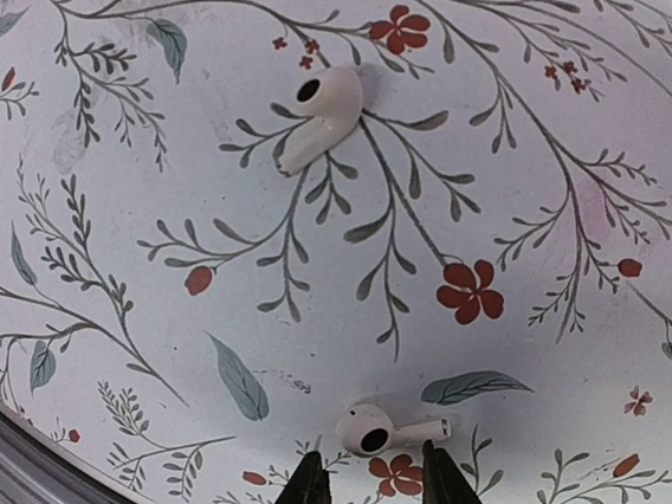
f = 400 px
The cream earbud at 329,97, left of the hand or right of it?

left

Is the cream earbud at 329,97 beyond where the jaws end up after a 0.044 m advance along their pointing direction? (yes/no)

no

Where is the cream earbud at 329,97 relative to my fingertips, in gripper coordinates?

left by 0.010 m, up by 0.084 m, forward by 0.033 m

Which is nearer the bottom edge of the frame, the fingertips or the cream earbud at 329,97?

the fingertips

